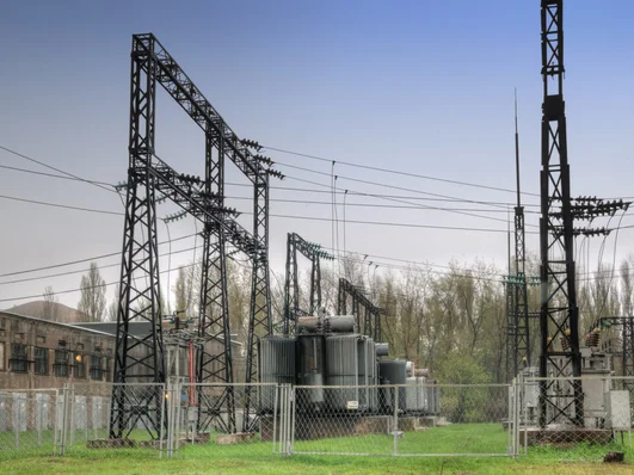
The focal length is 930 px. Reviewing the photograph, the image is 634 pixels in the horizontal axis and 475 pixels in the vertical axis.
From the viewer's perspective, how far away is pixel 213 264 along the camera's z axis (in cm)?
3849

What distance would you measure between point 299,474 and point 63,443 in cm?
779

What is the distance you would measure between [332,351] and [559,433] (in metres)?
12.4

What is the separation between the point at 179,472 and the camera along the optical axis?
59.3ft

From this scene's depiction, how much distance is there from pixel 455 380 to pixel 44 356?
3739 cm

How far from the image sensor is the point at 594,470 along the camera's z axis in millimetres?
17405

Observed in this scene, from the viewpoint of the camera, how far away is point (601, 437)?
24053 mm

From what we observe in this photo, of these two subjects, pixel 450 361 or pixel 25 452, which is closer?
pixel 25 452

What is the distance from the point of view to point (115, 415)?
27.5 metres

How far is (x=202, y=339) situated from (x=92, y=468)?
15.6 m

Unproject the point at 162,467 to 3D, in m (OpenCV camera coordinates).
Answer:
(-3.15, 4.70, 18.90)

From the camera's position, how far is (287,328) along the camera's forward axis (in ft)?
151

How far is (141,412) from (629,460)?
550 inches

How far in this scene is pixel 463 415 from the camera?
63841mm

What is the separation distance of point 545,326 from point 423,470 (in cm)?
995

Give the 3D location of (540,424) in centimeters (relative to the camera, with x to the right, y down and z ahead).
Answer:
(615, 515, 2566)

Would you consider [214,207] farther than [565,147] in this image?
Yes

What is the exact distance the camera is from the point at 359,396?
3594 centimetres

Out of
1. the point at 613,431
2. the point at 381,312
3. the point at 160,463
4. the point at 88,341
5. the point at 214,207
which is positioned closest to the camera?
the point at 160,463

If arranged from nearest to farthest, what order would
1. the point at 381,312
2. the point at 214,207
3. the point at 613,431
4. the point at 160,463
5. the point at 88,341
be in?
the point at 160,463
the point at 613,431
the point at 214,207
the point at 88,341
the point at 381,312

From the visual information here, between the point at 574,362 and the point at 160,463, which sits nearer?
the point at 160,463

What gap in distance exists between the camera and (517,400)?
19.2 m

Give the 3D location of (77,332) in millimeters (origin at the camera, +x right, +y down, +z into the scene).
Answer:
(-14124, 5587, 54356)
